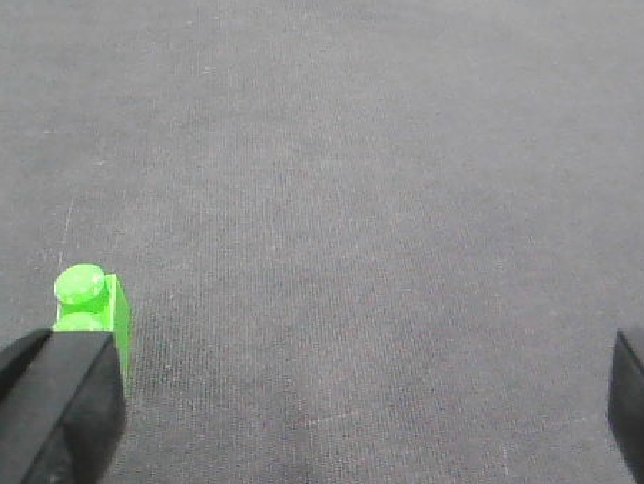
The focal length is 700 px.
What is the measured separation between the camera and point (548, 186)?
1.682 feet

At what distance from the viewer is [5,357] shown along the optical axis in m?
0.103

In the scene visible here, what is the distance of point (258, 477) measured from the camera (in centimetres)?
38.4

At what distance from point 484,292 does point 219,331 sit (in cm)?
16.7

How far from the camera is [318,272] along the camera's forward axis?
465mm

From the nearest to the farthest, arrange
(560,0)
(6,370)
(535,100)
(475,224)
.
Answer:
1. (6,370)
2. (475,224)
3. (535,100)
4. (560,0)

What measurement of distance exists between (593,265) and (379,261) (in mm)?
141

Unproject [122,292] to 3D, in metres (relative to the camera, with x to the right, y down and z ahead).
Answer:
(-0.116, 0.029, 0.430)

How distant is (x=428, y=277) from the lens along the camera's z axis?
46.3 cm

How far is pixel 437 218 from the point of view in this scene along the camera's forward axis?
494mm

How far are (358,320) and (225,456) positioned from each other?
0.109 m

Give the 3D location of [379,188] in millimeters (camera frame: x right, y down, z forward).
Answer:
(42, -39, 512)

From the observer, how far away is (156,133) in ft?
1.797

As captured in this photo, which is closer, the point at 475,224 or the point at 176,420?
the point at 176,420

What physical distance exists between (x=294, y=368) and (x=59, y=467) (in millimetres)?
332

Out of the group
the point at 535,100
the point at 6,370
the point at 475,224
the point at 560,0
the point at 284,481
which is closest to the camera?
the point at 6,370

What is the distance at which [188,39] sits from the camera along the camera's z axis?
0.623 m

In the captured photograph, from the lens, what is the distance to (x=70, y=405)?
0.097 meters

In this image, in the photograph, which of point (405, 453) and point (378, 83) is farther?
point (378, 83)

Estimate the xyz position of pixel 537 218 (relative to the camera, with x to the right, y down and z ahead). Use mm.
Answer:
(151, -16, 494)

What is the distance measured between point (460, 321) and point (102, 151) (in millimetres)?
290

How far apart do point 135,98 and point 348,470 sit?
1.121ft

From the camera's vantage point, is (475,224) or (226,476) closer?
(226,476)
